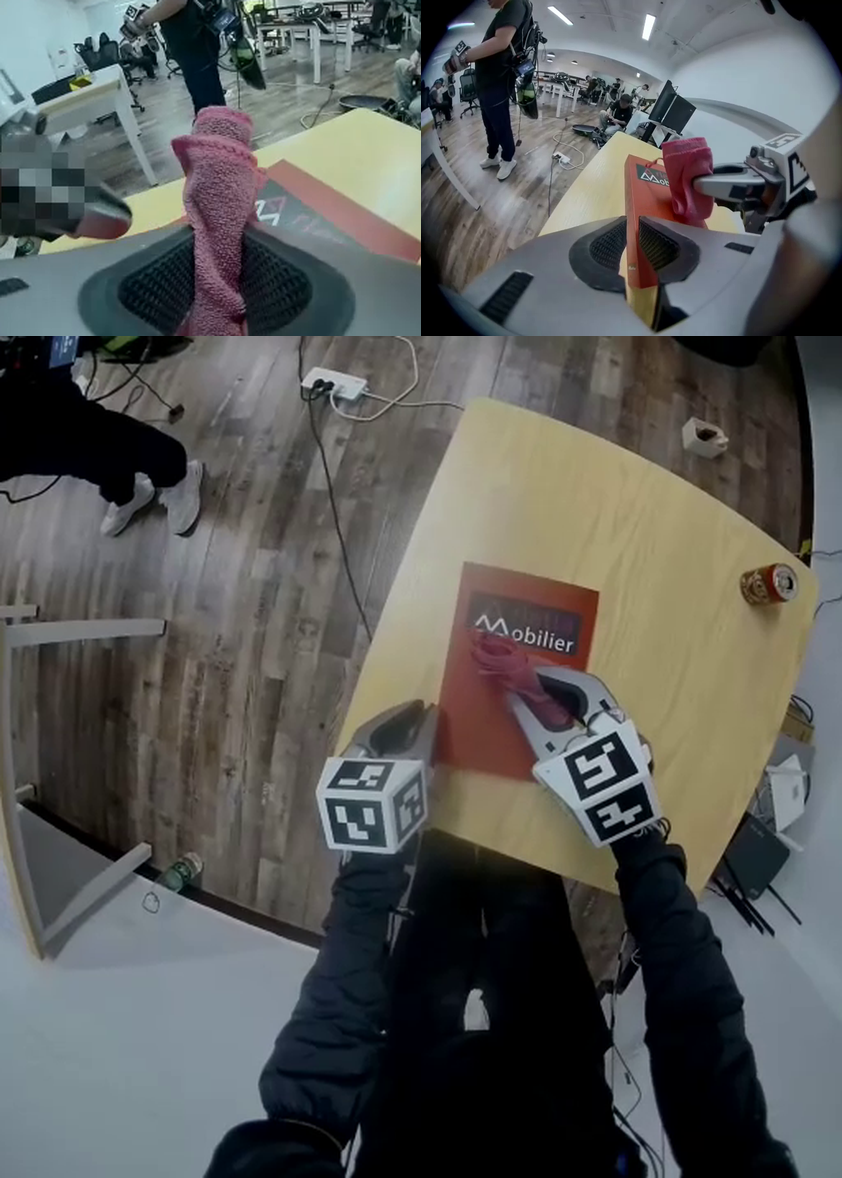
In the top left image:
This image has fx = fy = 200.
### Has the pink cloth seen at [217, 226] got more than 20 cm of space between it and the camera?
no

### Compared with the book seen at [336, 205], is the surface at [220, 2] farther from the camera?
yes

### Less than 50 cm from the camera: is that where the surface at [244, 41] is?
no

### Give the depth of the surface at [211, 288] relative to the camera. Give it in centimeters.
Estimated at 9.7 cm.

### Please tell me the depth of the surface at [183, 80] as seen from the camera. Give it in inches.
The camera is 139.1 in from the surface at [183, 80].

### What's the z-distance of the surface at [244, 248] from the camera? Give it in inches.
The camera is 3.8 in from the surface at [244, 248].

